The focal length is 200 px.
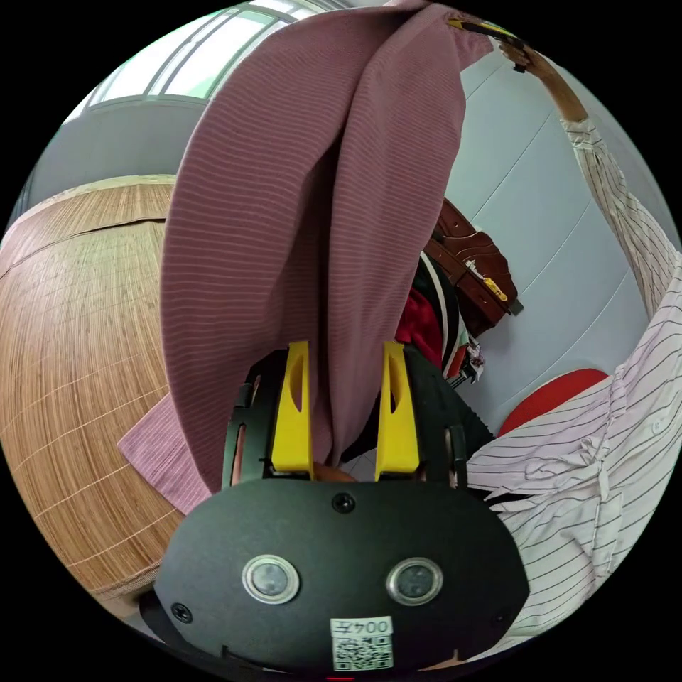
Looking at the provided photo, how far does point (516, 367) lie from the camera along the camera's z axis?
1693mm

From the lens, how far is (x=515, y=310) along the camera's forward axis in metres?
1.49

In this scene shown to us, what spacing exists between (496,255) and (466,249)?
0.959ft

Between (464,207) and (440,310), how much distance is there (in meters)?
1.42

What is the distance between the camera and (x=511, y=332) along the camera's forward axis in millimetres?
1608

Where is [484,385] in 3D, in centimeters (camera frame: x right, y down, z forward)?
(160.8, 43.3, 192.0)

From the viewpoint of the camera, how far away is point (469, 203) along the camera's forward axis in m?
1.35

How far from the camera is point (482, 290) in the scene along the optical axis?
141.2 centimetres

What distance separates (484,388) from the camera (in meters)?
1.93

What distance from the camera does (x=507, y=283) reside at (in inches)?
53.97

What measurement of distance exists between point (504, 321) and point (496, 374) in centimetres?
61.1

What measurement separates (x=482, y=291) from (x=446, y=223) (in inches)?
27.59

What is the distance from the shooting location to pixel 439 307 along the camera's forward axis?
34.92 inches

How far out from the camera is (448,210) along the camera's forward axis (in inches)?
55.59

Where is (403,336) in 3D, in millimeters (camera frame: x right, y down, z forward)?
(236, -42, 751)

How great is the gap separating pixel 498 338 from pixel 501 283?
1.943 ft

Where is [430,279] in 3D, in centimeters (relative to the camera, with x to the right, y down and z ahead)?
(43.2, -33.2, 89.5)
